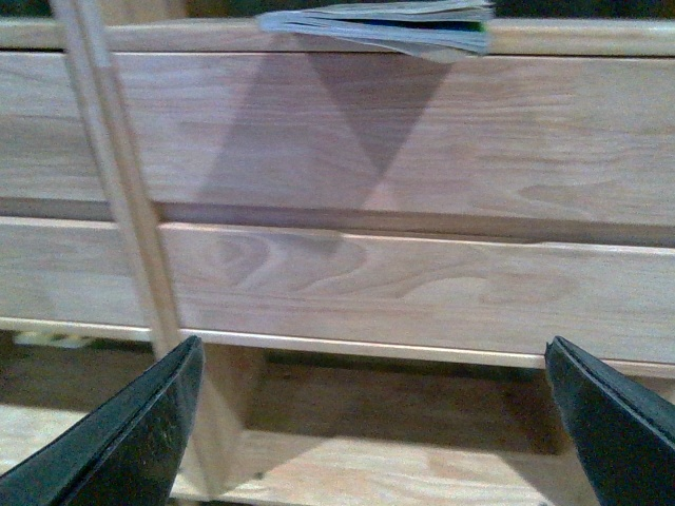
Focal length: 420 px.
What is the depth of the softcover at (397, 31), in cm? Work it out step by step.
Actual size ~ 16.0 cm
Opposite edges: (267, 31), (487, 31)
Size in pixels = 487 - 267 = 220 px
Depth = focal length * actual size / size in pixels = 420 * 16.0 / 220 = 30.5 cm
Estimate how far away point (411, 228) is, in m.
0.41
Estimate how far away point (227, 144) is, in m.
0.38
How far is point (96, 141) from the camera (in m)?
0.39
